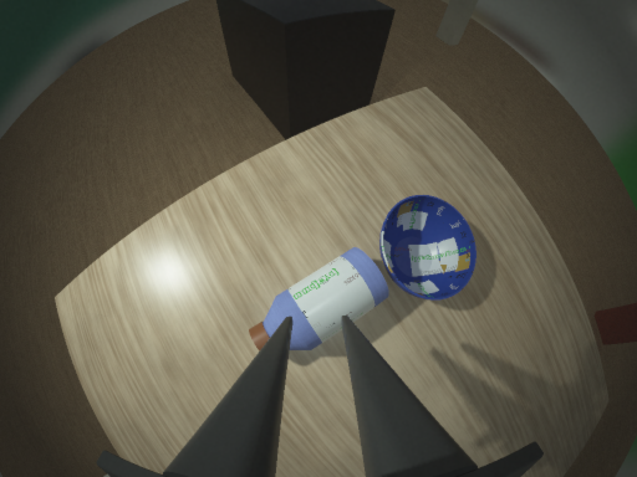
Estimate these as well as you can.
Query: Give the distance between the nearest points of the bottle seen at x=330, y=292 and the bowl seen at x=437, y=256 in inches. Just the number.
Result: 0.3
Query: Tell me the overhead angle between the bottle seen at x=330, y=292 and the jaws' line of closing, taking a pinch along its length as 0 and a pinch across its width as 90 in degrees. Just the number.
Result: 32
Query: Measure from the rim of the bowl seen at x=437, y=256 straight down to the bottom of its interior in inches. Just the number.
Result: 1.7
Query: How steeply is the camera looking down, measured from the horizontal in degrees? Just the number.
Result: 72
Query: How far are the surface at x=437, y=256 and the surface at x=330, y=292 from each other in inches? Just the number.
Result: 5.2
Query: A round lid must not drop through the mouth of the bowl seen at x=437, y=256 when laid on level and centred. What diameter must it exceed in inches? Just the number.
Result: 3.7
